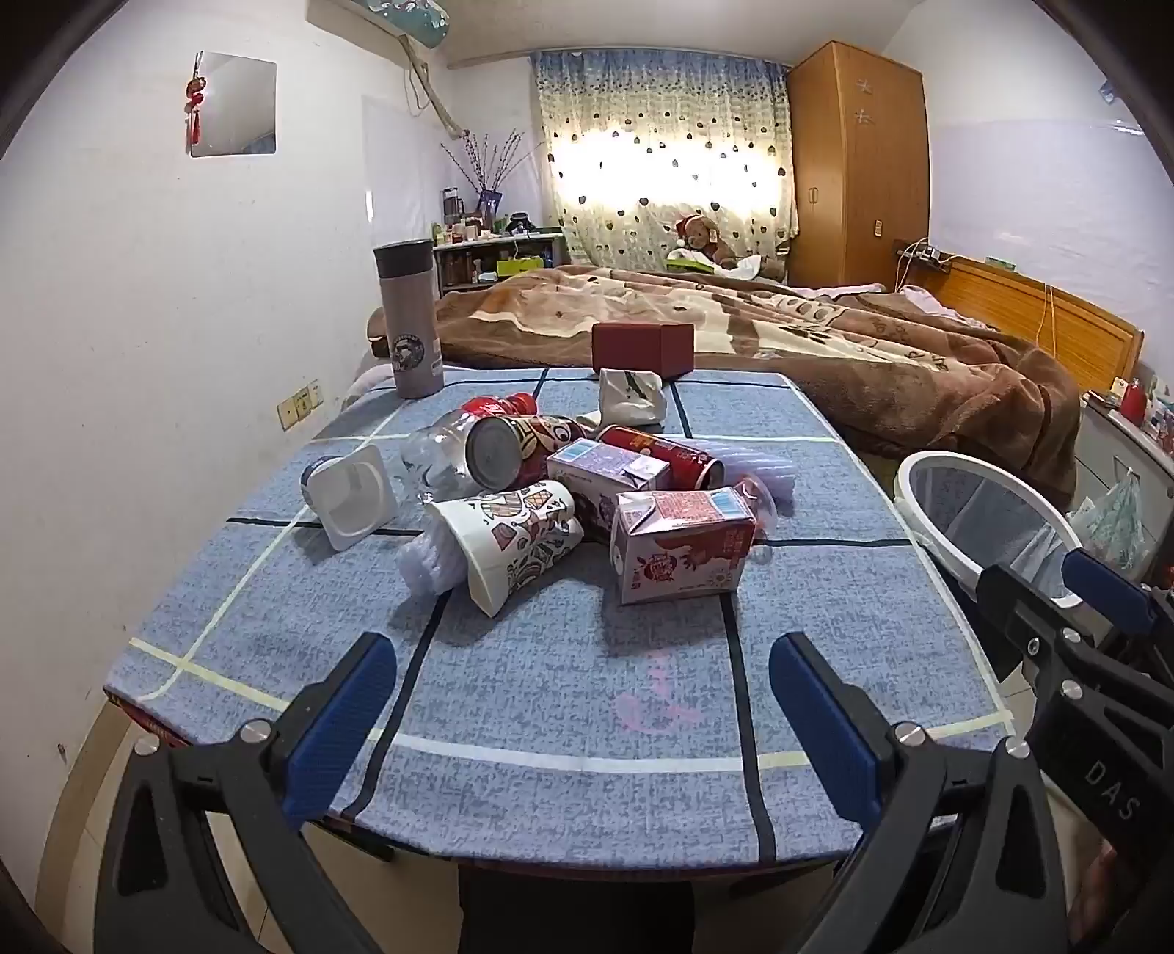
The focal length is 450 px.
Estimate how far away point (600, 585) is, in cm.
25.6
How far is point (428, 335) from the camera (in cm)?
50.2
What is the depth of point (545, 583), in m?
0.261
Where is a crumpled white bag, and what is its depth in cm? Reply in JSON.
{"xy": [632, 397], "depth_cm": 40.5}
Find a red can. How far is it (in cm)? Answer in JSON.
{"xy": [665, 456], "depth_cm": 28.6}
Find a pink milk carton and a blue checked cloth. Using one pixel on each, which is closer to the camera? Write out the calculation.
Pink milk carton: at (683, 547), depth ≈ 22.6 cm
Blue checked cloth: at (573, 705), depth ≈ 19.3 cm
Depths: 19.3 < 22.6
Closer: blue checked cloth
